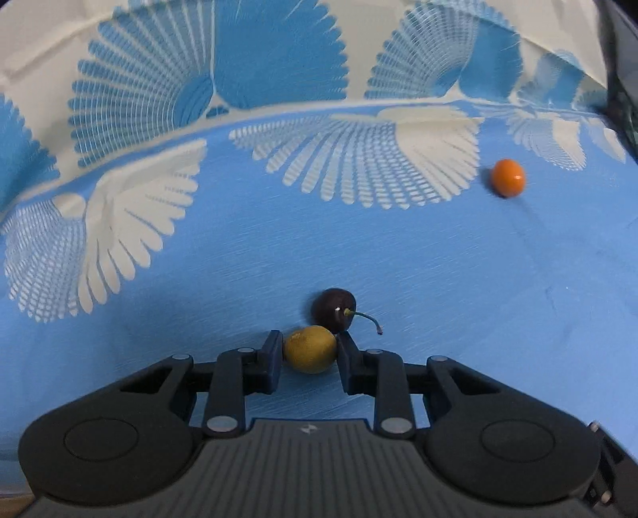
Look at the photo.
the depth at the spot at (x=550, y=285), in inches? 7.7 in
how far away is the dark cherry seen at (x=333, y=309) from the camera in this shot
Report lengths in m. 0.165 m
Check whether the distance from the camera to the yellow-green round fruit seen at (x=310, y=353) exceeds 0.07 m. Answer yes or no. yes
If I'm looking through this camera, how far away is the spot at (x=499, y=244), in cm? 21.3 cm
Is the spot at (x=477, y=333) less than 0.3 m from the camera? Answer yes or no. yes
